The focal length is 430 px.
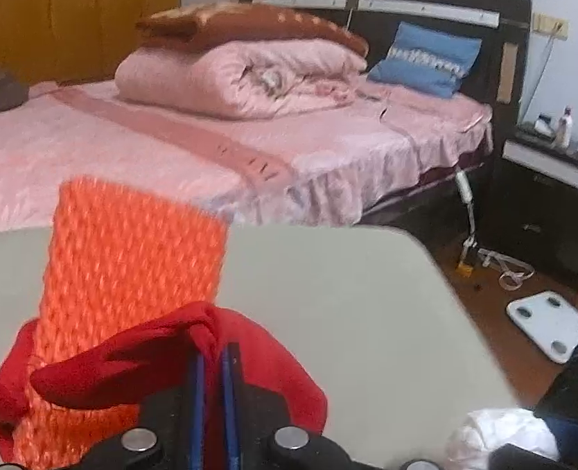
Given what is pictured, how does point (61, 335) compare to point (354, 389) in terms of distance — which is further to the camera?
point (354, 389)

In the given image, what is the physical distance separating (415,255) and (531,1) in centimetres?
169.2

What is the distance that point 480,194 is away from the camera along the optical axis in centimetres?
154.9

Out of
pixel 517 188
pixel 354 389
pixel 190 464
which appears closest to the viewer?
pixel 190 464

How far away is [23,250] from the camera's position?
1.309 ft

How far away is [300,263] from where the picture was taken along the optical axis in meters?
0.42

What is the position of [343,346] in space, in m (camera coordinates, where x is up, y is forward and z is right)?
(-0.086, 0.325, 0.044)

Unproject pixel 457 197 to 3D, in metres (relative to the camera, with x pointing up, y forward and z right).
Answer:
(0.134, 1.452, 0.616)

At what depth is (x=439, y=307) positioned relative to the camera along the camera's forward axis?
0.39m

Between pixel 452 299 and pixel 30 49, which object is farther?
pixel 30 49

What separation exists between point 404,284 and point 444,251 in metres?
1.20

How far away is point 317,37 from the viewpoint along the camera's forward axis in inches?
50.45

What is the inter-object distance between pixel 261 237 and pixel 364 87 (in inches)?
57.29

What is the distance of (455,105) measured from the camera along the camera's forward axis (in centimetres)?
156.3

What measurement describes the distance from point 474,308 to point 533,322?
0.21 metres

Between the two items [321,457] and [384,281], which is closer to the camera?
[321,457]

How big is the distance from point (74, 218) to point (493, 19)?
1.97 m

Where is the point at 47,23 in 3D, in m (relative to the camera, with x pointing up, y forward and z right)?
(1.584, 2.457, -1.686)

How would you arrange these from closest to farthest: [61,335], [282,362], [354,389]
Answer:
[282,362] < [61,335] < [354,389]

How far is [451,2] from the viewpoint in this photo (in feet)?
5.47

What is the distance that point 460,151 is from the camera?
4.782 feet

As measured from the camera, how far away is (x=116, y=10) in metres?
2.80

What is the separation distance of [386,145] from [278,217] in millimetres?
437
